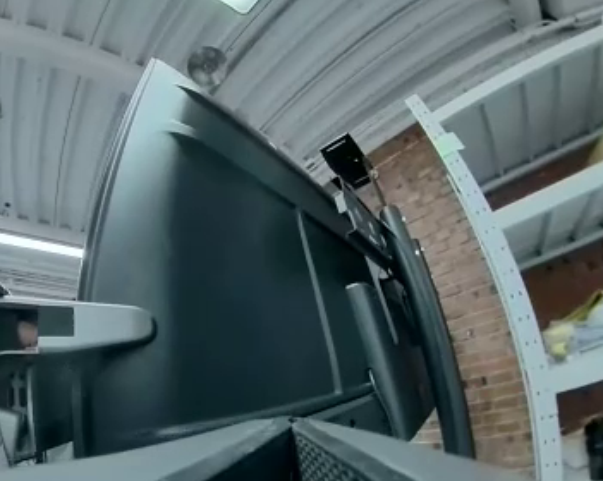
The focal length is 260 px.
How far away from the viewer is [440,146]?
0.77 metres

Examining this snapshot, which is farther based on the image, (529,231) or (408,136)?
(408,136)

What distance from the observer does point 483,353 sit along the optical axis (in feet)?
3.25

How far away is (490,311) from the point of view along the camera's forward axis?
1032 millimetres

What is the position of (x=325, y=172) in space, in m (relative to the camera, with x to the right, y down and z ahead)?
(0.176, -0.500, 1.928)

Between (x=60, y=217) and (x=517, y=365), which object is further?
(x=60, y=217)

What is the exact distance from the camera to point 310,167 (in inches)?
79.44

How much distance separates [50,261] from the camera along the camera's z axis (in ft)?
8.19

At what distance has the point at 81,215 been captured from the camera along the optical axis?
2.16 m

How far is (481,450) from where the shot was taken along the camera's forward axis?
2.669 feet

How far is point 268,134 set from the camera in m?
2.00

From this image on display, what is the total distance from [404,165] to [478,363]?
46.96 inches

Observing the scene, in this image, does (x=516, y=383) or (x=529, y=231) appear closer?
(x=529, y=231)

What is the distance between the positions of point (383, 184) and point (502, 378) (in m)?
1.27

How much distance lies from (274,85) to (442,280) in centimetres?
157.2

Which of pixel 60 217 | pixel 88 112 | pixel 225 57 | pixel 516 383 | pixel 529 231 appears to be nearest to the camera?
pixel 529 231

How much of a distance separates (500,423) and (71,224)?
12.313 ft

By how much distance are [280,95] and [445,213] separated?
51.08 inches

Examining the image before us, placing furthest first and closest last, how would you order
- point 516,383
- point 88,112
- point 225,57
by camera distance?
point 88,112 → point 225,57 → point 516,383

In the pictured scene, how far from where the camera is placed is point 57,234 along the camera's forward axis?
2.16m

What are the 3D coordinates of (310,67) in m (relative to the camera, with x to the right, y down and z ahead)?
(0.061, -1.118, 1.589)

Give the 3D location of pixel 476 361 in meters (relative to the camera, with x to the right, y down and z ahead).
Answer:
(0.833, 0.528, 0.998)

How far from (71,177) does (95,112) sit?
0.73m
